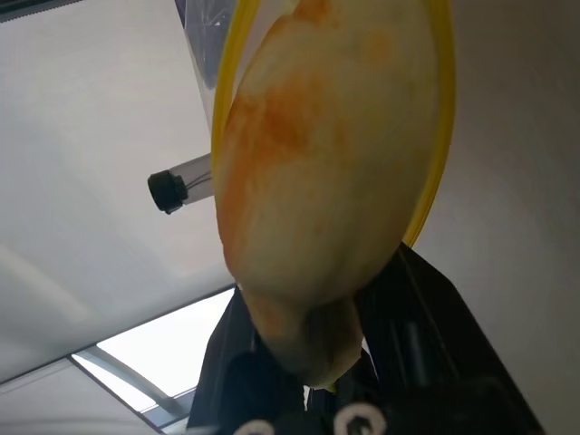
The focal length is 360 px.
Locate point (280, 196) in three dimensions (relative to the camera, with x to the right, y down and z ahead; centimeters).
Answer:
(-0.1, -0.3, 5.5)

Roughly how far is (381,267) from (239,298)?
0.029 metres

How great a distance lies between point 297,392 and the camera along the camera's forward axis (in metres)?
0.064

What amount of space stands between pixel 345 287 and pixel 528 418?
0.032 meters

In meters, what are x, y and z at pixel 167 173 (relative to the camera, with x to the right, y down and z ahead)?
(-0.176, -0.065, 0.531)

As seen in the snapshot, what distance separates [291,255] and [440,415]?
32 millimetres

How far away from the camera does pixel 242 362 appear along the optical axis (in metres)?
0.062

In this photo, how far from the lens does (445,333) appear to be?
0.195 feet

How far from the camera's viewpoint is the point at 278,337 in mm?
63

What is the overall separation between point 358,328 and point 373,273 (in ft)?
0.049

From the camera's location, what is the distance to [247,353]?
0.062 m

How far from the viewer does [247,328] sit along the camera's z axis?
6.6 cm

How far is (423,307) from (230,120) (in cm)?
4.7

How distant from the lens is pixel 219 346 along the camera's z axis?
0.065 metres

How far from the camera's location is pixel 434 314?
0.200 feet

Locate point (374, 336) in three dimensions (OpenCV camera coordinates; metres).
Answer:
(0.016, 0.021, 0.063)

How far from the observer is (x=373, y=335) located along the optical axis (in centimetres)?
6.3
